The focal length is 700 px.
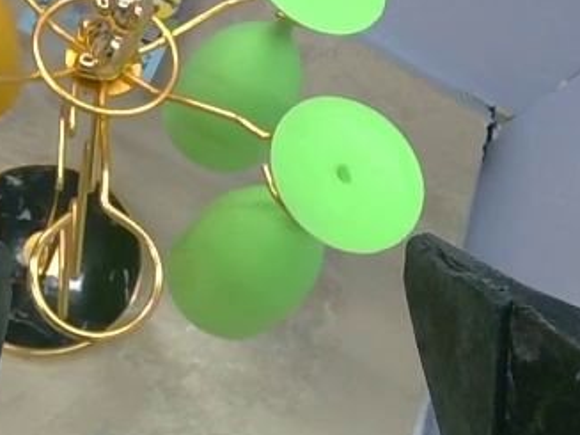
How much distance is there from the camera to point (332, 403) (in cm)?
60.7

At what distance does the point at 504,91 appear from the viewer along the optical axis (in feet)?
2.685

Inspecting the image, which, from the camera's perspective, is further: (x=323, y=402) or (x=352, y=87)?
(x=352, y=87)

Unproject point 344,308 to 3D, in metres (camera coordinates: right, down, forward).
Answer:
(0.048, 0.081, 0.646)

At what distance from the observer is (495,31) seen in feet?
2.473

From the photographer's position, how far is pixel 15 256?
517mm

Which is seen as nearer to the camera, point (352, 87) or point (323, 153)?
point (323, 153)

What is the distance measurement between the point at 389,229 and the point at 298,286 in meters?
0.093

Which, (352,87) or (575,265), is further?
(352,87)

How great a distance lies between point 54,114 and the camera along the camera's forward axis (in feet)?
1.946

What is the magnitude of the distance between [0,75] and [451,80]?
56.6 centimetres

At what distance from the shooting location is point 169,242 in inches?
23.49

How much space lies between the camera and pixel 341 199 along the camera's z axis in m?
0.309

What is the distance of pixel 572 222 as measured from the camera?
0.648 meters

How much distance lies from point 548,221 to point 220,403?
1.151ft

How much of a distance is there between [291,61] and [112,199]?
230 mm

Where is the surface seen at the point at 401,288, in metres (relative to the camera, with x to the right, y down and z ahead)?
(0.104, 0.066, 0.679)

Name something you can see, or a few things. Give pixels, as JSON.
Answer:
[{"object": "wine glass rack", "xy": [103, 48]}]
